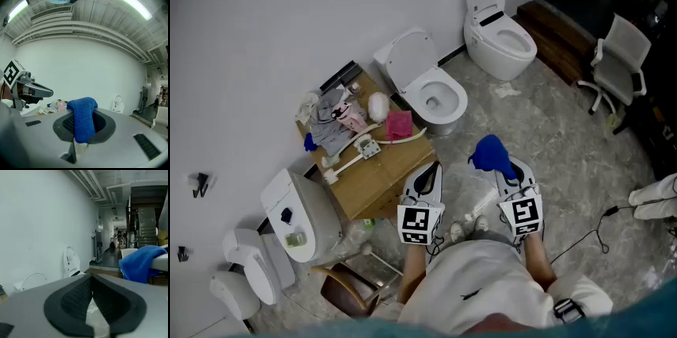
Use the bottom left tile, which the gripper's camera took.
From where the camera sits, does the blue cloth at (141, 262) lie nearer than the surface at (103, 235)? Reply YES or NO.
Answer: YES
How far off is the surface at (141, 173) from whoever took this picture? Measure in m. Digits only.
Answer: 1.152
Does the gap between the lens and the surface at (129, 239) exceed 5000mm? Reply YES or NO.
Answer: NO
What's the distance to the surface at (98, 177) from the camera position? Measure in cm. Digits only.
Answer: 168.7
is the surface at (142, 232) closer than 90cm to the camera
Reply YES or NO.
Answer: NO
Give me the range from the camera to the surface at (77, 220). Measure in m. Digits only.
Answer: 1.891
